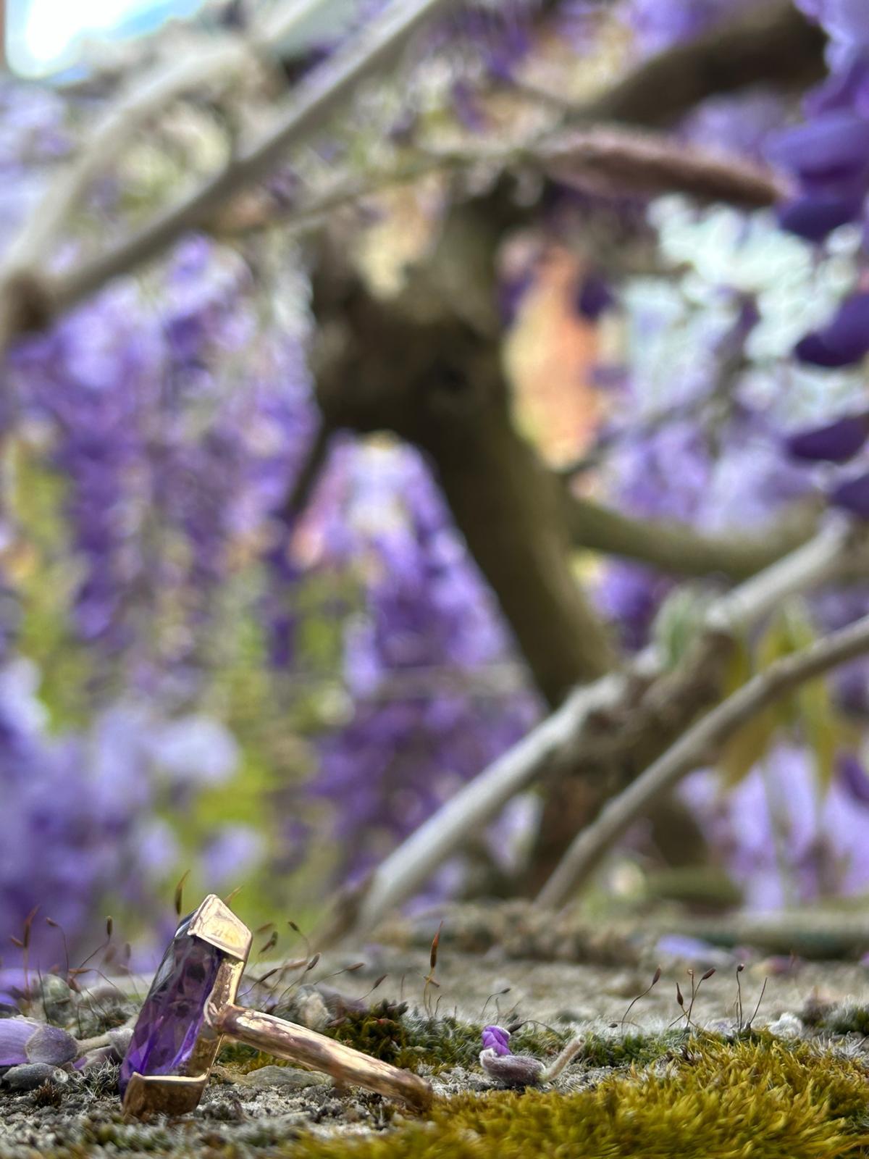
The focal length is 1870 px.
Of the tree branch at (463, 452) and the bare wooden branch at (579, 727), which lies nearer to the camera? The bare wooden branch
